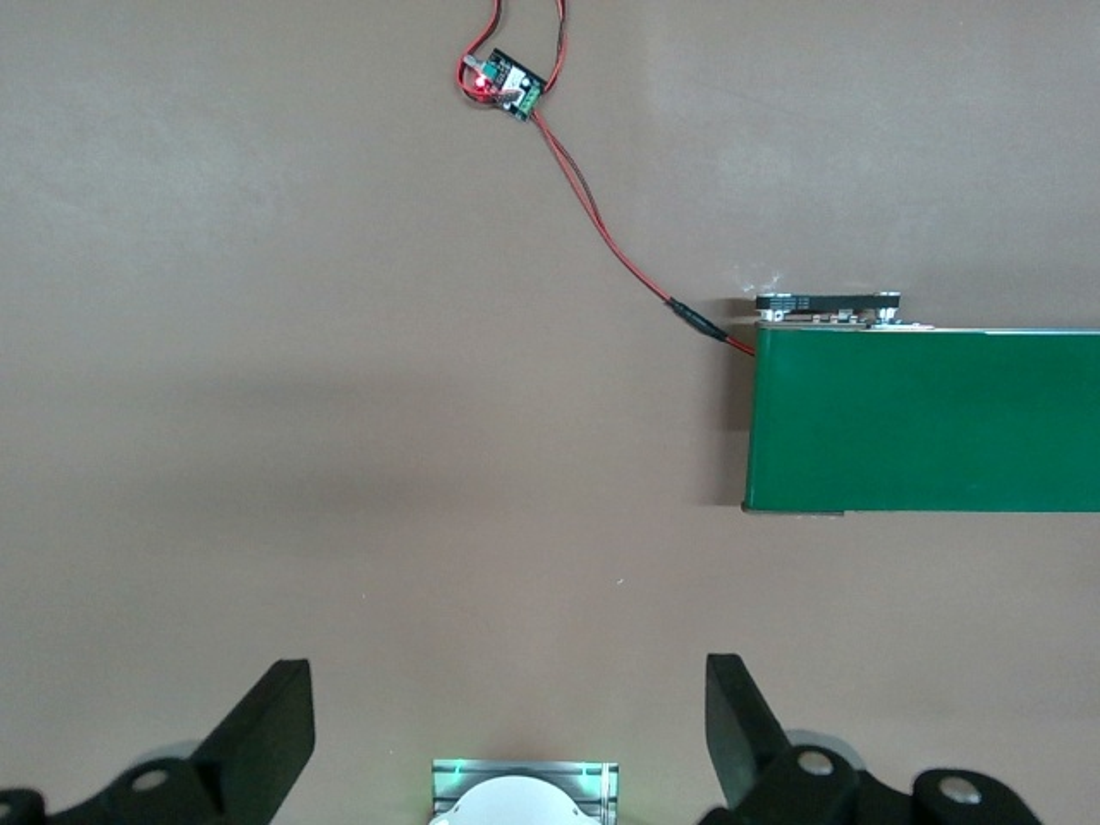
width check, the small circuit board located at (513, 86) vs 0.02 meters: is it wider
(yes/no)
Yes.
How much does the small circuit board located at (513, 86) measure along its longest side (meters)? Digits only.
0.064
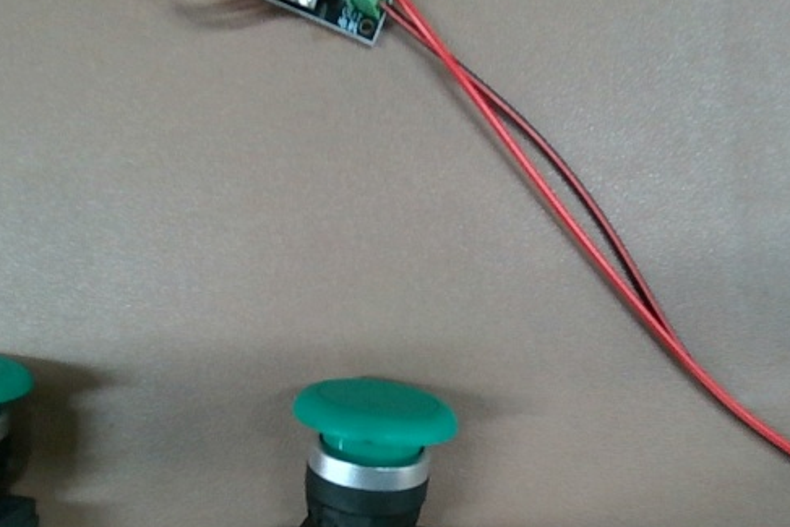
How much does the green-capped button located at (375, 422) measure along its longest side (meters)? Digits only.
0.035
